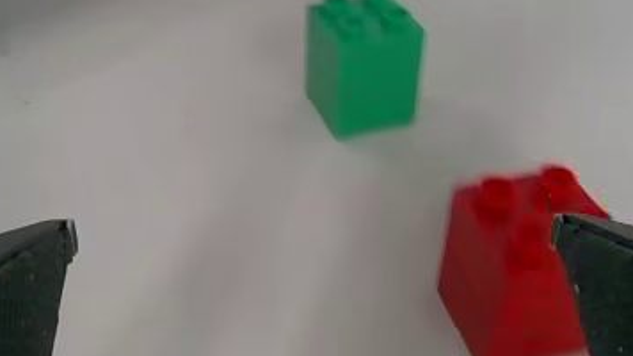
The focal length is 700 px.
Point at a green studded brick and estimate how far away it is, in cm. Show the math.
Location: (363, 41)
Opposite edges: (306, 63), (420, 63)
Size in pixels = 420 - 306 = 114 px
Actual size: about 4.1 cm
Distance from the camera = focal length * actual size / size in pixels = 700 * 4.1 / 114 = 25.2 cm
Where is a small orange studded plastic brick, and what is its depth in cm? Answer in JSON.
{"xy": [502, 283], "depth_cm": 15.5}
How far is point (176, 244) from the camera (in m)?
0.21
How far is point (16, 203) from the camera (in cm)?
22.7
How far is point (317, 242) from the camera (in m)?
0.21
